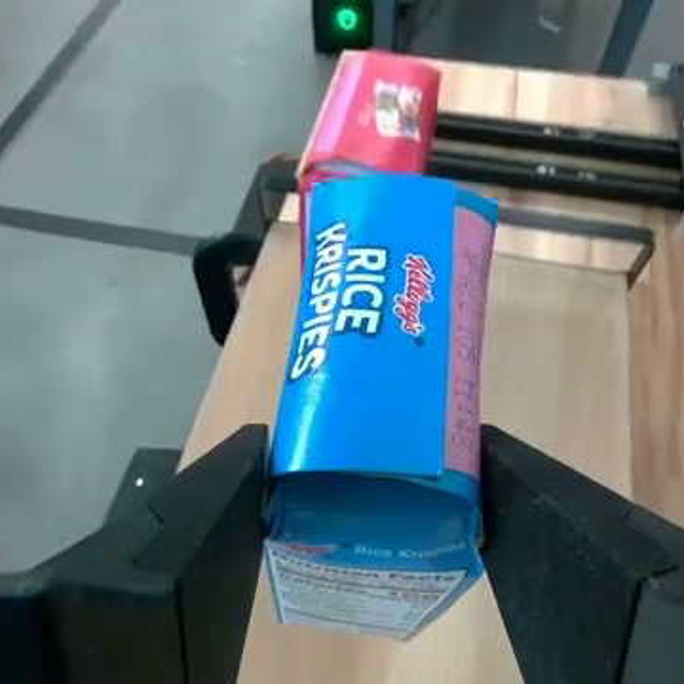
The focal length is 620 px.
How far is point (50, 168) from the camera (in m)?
1.916
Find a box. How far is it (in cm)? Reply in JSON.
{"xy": [373, 512], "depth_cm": 9.4}
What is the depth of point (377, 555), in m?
0.098
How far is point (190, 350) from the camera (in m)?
1.517
